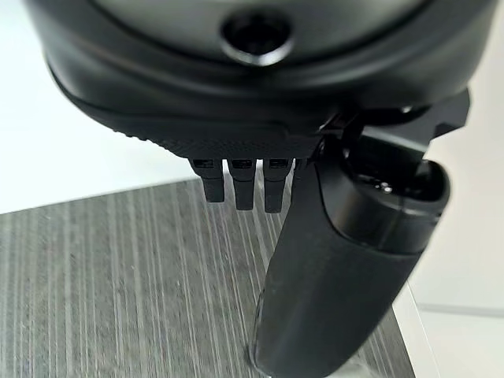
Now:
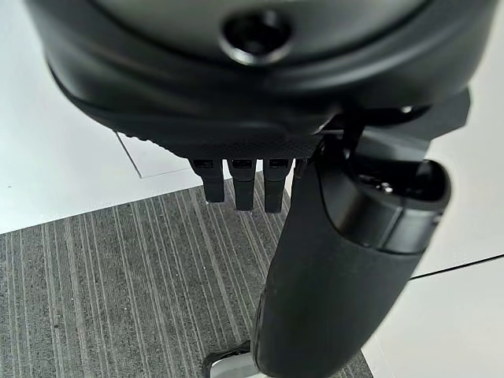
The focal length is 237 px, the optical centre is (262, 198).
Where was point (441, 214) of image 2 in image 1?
on the gripper
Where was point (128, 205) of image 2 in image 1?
[185, 183]
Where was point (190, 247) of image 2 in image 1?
[240, 231]
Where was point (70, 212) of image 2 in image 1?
[133, 185]
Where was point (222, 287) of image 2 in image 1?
hidden
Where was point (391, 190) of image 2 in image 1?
on the gripper
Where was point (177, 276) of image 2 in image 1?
[226, 259]
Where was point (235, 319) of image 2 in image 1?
hidden
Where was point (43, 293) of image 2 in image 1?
[108, 258]
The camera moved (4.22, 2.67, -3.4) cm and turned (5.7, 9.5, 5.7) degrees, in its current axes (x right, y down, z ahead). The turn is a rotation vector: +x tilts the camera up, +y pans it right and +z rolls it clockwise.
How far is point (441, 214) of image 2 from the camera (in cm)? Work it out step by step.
In image 1: it moves with the camera, so can't triangulate
Depth: about 5.5 cm
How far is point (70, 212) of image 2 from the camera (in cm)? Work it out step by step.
In image 1: (133, 185)
Lens distortion: small
Without the rotation = (133, 185) rotated by (-5.7, -9.5, -5.7) degrees = (77, 225)
Parallax in y = 225 - 212 = 13 px
Pixels from centre = 225 - 198 = 27 px
Depth = (focal length * move down - pixels from centre * move ahead) / parallax = (237 * 2.67 - 27 * (-3.4)) / 13 = (632.79 - (-91.8)) / 13 = 724.59 / 13 = 55.7 cm
